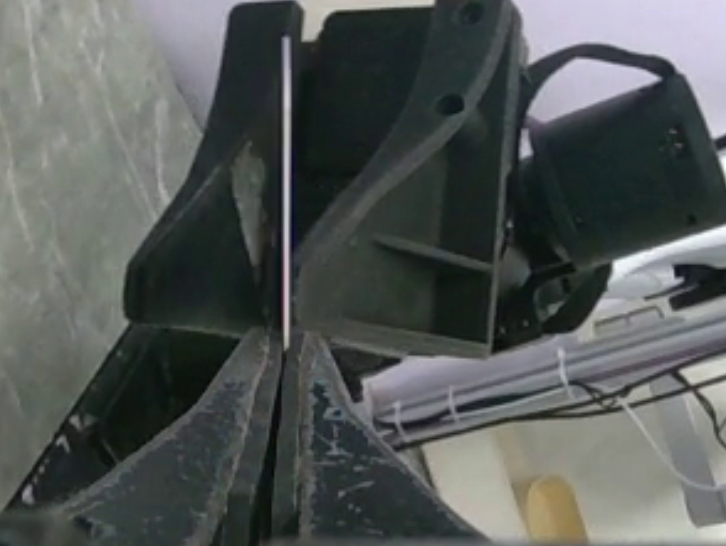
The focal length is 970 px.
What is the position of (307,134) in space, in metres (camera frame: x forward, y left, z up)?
(0.282, 0.016, 0.041)

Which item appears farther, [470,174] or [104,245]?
[104,245]

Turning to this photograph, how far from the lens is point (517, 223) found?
0.351 m

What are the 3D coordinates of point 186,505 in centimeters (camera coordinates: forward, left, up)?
(8.2, 1.5, -1.9)

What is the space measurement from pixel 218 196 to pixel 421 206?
54 mm

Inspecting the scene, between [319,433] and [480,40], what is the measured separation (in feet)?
0.587

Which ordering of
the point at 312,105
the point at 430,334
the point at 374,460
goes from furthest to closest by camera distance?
the point at 312,105 → the point at 430,334 → the point at 374,460

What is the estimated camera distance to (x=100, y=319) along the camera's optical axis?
566 millimetres

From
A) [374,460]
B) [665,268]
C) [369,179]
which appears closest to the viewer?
[374,460]

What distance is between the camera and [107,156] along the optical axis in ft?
2.064

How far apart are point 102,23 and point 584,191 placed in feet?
1.506

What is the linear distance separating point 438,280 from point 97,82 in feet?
1.505

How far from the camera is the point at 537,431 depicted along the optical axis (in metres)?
1.038

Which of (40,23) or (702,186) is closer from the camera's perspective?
(702,186)

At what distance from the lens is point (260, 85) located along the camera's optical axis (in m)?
0.267

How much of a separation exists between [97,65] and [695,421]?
612 millimetres

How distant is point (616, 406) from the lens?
34.70 inches

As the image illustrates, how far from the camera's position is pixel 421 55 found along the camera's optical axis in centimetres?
27.6

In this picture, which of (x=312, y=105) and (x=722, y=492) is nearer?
(x=312, y=105)

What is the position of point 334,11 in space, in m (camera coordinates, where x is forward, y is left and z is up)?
(0.290, 0.009, 0.079)

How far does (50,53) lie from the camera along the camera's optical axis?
23.80 inches

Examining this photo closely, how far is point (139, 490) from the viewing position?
8.5 cm

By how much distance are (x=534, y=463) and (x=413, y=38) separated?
83.2 centimetres
